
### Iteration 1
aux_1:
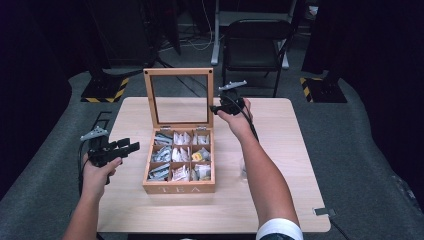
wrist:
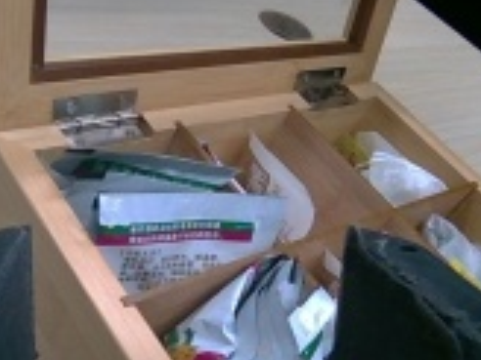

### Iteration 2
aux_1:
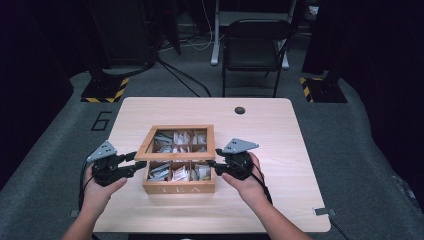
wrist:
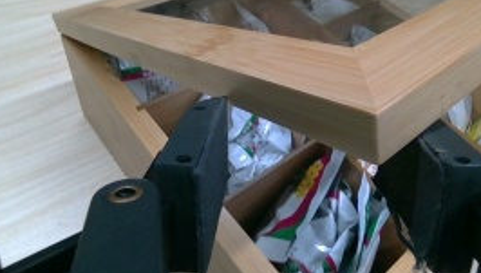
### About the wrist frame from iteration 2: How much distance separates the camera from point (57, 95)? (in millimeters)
310

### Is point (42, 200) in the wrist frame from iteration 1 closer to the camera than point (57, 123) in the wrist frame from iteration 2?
Yes.

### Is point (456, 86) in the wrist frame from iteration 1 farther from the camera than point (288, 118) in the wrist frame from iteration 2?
Yes.

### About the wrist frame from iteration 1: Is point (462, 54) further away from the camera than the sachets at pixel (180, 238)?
Yes.

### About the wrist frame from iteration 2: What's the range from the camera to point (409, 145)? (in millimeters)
82

